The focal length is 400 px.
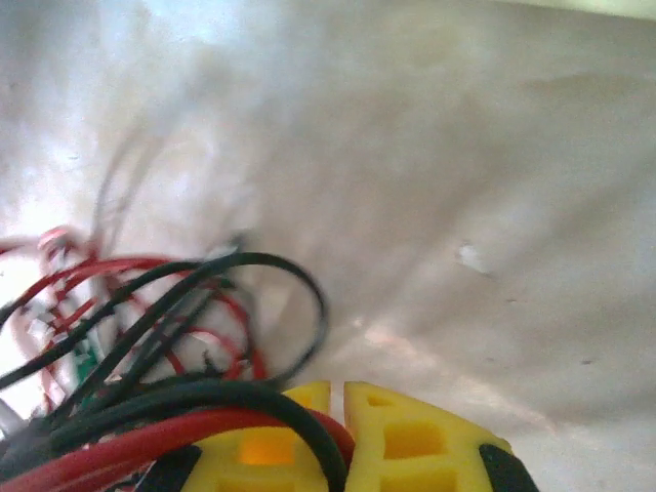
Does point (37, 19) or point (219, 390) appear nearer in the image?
point (219, 390)

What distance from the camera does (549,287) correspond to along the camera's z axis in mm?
98

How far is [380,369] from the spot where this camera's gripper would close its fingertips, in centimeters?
3.4

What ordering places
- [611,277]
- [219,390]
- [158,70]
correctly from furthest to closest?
[158,70] → [611,277] → [219,390]

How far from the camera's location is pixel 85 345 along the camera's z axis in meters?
0.20

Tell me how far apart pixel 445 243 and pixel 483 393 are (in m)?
0.04

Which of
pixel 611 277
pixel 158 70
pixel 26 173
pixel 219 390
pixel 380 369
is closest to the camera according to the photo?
pixel 219 390

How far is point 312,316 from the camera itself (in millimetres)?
133

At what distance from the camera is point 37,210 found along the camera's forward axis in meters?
0.20

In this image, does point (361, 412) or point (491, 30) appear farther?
point (491, 30)

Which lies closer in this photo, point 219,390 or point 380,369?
point 219,390

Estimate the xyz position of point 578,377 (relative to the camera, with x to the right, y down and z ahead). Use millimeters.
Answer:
(61, 31, 98)

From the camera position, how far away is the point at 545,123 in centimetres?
9.3

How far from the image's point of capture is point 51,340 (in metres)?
0.21

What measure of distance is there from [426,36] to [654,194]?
6.4cm

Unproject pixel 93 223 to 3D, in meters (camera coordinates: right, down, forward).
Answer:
(-0.107, -0.012, 0.183)

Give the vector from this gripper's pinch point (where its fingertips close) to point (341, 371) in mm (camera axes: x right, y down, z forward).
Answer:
(4, 4, 37)

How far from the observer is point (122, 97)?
6.37 inches

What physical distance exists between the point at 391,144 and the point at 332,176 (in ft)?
0.07

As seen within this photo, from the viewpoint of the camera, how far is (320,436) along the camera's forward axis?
0.198ft

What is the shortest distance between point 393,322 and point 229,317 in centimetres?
6.3

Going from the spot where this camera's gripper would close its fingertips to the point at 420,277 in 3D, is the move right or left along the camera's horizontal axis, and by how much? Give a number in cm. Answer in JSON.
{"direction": "right", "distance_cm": 2.5}

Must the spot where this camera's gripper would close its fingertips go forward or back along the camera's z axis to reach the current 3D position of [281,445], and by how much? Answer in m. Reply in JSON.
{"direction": "back", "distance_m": 0.023}

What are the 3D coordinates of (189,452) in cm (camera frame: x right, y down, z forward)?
(-2.2, 3.1, 6.2)

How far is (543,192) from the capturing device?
95mm

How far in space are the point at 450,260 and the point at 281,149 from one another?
0.06m

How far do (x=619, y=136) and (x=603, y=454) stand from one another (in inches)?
2.97
